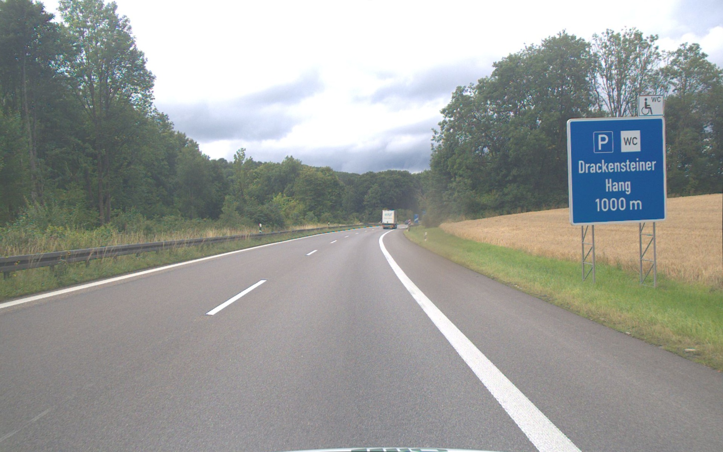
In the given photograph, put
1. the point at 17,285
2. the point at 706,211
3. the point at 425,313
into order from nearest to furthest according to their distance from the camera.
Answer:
the point at 425,313 < the point at 17,285 < the point at 706,211

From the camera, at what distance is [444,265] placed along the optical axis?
22739 millimetres

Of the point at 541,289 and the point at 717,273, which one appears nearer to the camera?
the point at 541,289

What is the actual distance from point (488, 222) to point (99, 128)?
41.1 meters

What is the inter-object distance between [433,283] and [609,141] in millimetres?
6932

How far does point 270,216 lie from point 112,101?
735 inches

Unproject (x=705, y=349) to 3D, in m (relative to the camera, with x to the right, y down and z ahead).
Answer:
(4.22, 1.51, 7.57)

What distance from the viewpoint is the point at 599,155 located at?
18091mm

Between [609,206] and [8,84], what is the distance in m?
51.3

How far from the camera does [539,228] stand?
160ft

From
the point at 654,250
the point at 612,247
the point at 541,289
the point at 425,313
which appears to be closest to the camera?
the point at 425,313

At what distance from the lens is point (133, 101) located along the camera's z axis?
195 feet

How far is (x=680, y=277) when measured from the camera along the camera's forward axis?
1964 centimetres

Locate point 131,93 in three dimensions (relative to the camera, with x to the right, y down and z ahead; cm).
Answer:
(-2355, -1222, 6075)

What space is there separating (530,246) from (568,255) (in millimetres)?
6385

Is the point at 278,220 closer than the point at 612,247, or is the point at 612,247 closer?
the point at 612,247

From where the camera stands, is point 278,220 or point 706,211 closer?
point 706,211

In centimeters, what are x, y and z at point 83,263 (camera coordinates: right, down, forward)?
(-776, 108, 1661)

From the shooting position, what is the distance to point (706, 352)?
7517 mm

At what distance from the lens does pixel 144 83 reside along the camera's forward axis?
5907 centimetres

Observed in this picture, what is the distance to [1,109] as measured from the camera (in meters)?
38.1

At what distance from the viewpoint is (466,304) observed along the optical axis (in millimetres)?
11754

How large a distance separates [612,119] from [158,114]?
171 feet
